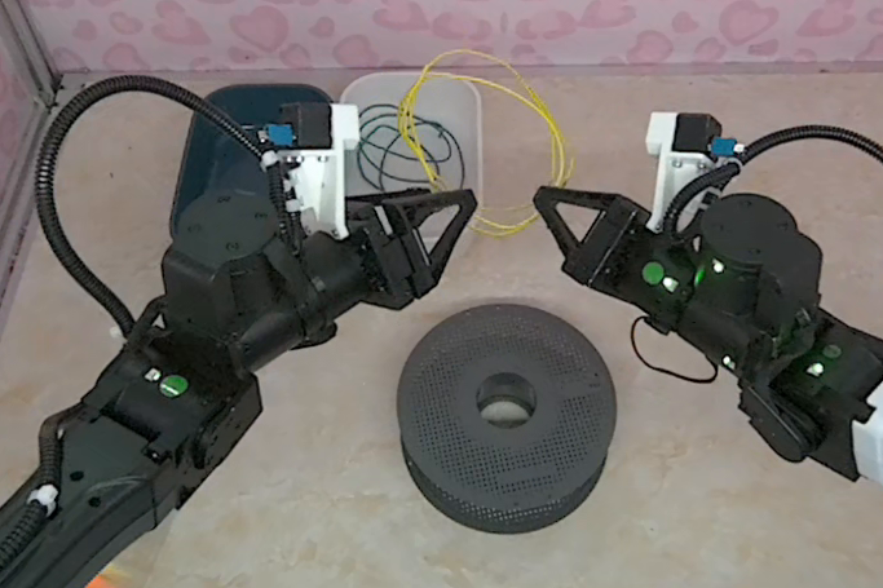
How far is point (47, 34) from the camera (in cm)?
121.6
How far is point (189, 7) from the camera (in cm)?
118.4
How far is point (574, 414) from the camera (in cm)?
86.6
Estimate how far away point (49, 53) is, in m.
1.24
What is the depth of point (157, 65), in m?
1.25
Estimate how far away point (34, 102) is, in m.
1.26
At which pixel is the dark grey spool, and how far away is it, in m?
(537, 473), 0.833 m
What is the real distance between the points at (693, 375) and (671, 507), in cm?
26.0
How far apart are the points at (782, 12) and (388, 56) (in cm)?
50.0
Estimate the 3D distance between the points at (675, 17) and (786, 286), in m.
0.70
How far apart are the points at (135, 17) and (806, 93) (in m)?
0.84
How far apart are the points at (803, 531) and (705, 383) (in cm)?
28.8
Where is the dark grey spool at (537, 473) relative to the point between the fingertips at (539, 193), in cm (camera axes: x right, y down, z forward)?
0.4, 24.5, 7.7
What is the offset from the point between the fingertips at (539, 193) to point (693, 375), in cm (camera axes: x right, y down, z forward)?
10.3, 12.7, -7.0
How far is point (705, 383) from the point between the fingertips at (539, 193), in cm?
18.7
